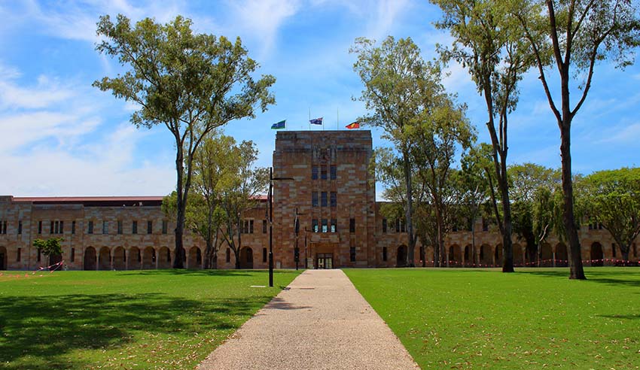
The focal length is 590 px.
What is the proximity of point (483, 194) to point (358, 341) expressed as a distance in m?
53.4

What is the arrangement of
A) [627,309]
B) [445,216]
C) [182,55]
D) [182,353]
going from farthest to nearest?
1. [445,216]
2. [182,55]
3. [627,309]
4. [182,353]

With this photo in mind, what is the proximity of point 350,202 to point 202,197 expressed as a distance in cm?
2132

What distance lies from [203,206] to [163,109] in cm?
2480

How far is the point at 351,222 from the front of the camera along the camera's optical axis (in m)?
75.6

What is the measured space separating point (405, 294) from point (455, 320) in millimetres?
7320

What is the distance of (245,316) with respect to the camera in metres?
12.8

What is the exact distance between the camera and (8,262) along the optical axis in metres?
79.5

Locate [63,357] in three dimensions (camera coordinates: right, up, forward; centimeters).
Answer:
(-342, -230, 785)

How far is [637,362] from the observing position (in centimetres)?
742

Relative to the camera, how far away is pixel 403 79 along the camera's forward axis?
4903 cm

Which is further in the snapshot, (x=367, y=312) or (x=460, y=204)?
(x=460, y=204)

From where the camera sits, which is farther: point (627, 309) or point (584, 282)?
point (584, 282)

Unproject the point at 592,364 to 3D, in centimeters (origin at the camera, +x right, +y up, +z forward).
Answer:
(341, -225, 736)

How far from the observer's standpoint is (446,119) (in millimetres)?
44156

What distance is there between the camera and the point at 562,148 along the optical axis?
86.5 feet

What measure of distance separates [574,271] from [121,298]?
64.2 ft

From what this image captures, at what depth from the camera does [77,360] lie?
769 centimetres

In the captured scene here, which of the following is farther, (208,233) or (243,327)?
(208,233)

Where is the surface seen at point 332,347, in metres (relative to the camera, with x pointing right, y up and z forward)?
(0.19, -2.48, 9.02)

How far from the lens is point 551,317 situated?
1195 centimetres

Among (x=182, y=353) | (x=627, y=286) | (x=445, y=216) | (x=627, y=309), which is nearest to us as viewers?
(x=182, y=353)

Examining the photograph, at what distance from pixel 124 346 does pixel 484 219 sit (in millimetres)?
73555
